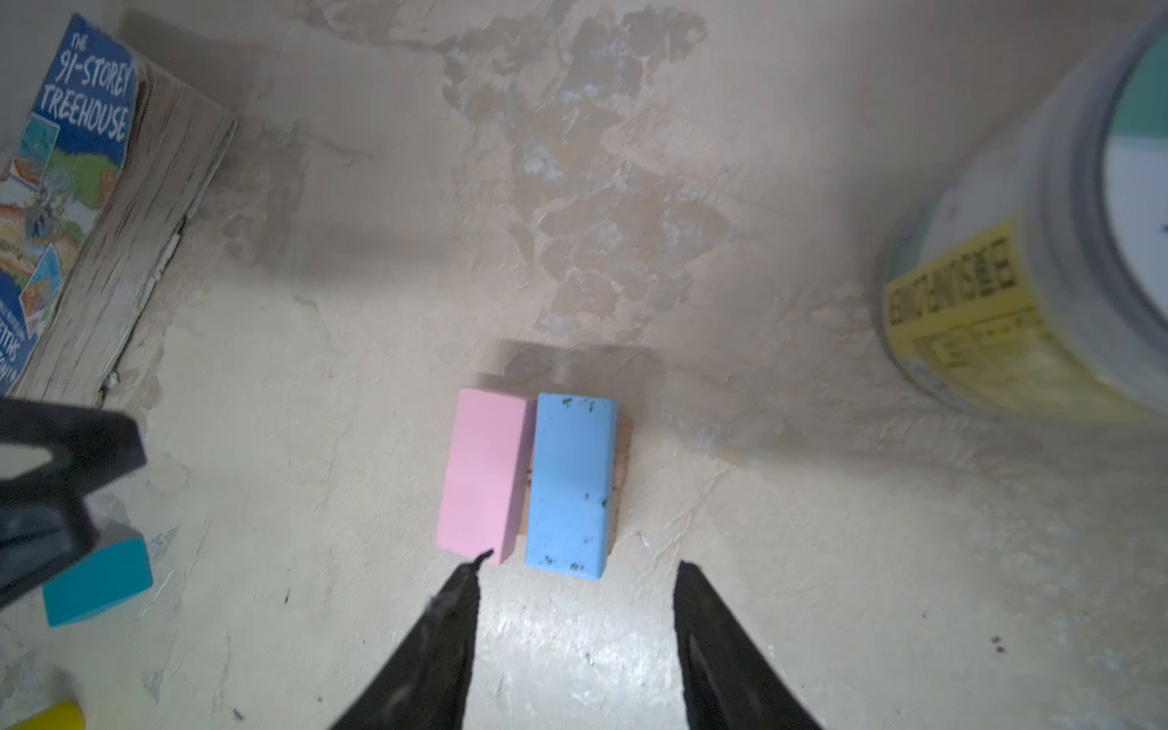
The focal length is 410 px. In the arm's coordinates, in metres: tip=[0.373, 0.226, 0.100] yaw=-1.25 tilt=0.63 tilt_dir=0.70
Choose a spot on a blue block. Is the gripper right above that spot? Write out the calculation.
Blue block: pixel (572, 484)
Spot straight below the gripper: (617, 523)
Error right in the picture: about -0.015 m
Error up in the picture: about 0.015 m
Picture right, in the arm's axes = (cos(yaw), sin(yaw)) = (cos(-1.25), sin(-1.25)) = (0.315, -0.949)
Picture up, in the arm's axes = (-sin(yaw), cos(yaw)) = (0.949, 0.315)
Move = error right * picture right + error up * picture up = -0.015 * (0.315, -0.949) + 0.015 * (0.949, 0.315) = (0.010, 0.019) m
New position = tip + move = (0.373, 0.226) + (0.010, 0.019) = (0.383, 0.245) m
Length of the move = sqrt(0.010^2 + 0.019^2) = 0.021 m
Lined up (within 0.02 m)? 0.021 >= 0.02, so no
